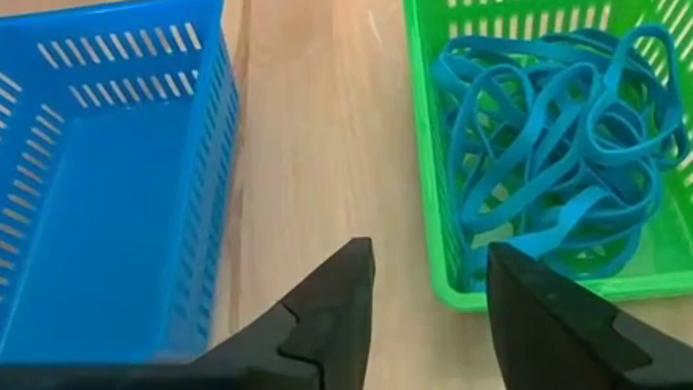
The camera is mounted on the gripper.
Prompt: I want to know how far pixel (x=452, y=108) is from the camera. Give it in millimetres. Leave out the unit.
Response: 199

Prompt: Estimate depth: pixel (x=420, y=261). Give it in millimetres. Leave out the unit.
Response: 201

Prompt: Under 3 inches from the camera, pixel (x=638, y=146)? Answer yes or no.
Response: no

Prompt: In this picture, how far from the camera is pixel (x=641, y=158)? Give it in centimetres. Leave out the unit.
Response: 16.7

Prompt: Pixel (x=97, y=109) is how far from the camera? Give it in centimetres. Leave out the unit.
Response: 26.6

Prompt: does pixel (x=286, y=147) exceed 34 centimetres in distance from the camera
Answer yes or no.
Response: no

